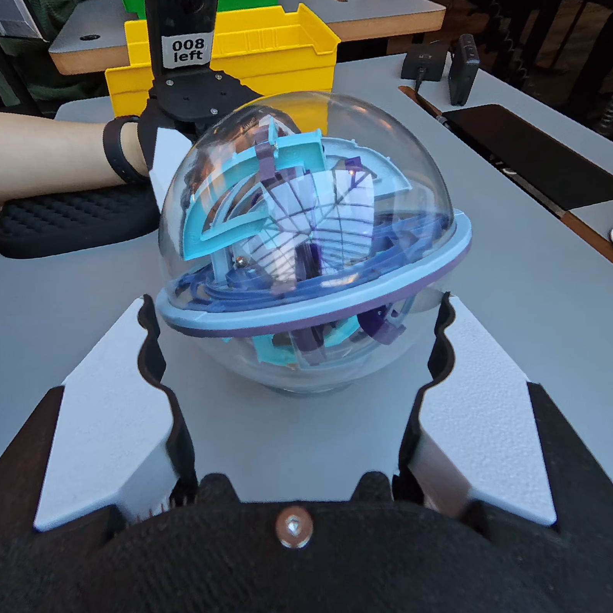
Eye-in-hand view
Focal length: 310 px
From the camera's point of view, is point x=526, y=44 or point x=173, y=229 farther away? Point x=526, y=44.
How far away does point x=111, y=343 sit from the point where this was shot? Say it as you would aloud. Ninety-five millimetres.
Work out how far point x=32, y=314 is from the camera's viewpoint. Say it as you would aloud. Two hundred seventy-four millimetres.
